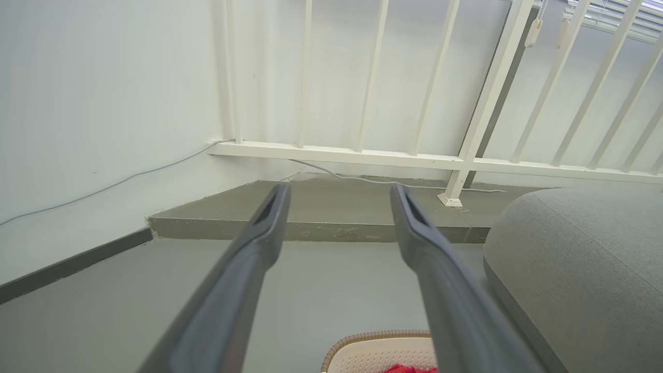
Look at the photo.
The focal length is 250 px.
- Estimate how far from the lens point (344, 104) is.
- about 98.9 centimetres
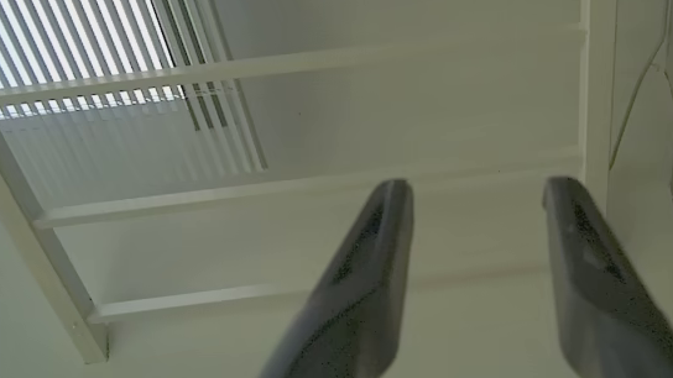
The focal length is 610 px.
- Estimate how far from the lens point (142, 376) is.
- about 111.2 centimetres
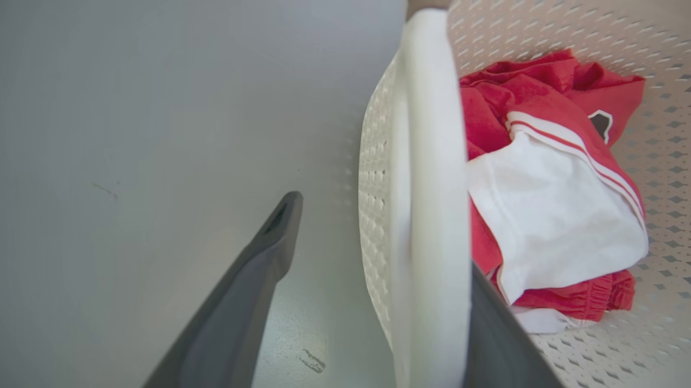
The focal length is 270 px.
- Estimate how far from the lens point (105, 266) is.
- about 18.2 centimetres
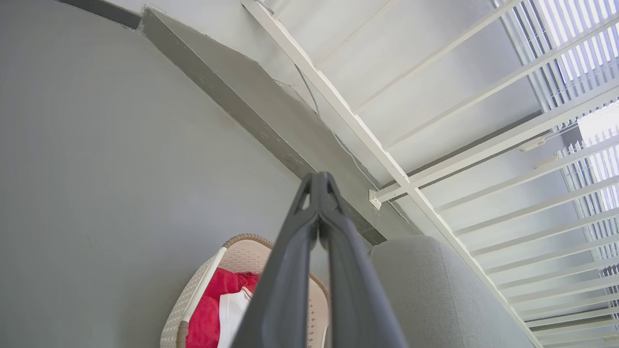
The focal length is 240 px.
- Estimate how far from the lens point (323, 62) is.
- about 72.5 centimetres
